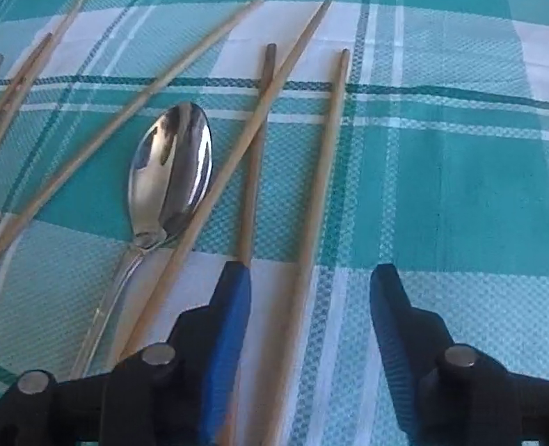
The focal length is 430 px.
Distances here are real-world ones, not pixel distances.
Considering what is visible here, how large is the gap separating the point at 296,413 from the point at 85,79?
0.222 metres

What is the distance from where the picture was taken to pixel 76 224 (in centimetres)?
19.2

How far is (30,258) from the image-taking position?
0.611 ft

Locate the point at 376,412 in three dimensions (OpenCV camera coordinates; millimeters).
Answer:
(35, 69, 141)

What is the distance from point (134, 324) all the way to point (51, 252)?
0.061m

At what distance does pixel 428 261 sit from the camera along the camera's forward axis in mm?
163

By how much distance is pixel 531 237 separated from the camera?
159mm

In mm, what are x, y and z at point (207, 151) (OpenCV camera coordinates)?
(-29, -30, 181)

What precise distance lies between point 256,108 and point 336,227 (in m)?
0.070

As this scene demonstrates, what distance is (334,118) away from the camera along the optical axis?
0.201 m

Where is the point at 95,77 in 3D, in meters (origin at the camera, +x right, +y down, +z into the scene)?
(-0.113, -0.087, 0.239)

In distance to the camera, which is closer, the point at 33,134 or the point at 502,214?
the point at 502,214

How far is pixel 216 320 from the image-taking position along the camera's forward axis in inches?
3.79

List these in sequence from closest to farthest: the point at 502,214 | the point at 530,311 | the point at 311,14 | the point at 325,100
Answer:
the point at 530,311, the point at 502,214, the point at 325,100, the point at 311,14

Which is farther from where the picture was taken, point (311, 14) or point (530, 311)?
point (311, 14)

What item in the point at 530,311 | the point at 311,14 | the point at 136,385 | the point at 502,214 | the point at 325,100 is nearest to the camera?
the point at 136,385

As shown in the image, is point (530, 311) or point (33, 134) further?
point (33, 134)

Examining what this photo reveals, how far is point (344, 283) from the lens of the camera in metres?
0.165

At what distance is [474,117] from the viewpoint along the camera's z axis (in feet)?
0.626

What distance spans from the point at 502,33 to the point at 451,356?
22.3 centimetres

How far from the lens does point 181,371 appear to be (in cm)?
8.0

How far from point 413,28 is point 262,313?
18.3 cm

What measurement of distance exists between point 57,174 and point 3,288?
0.067 metres
